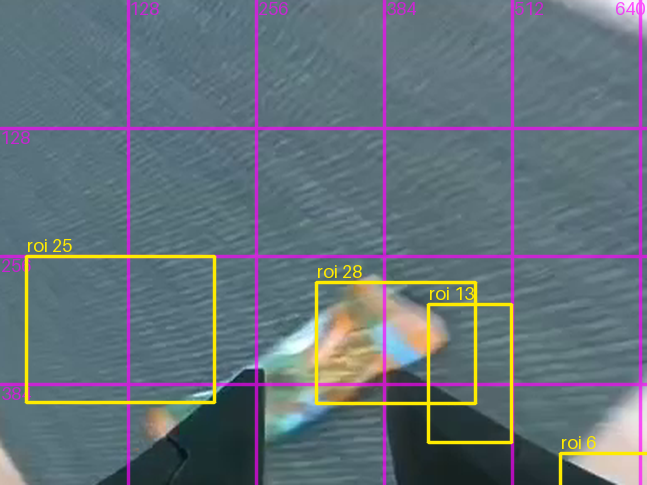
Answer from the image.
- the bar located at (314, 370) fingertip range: 0.113m
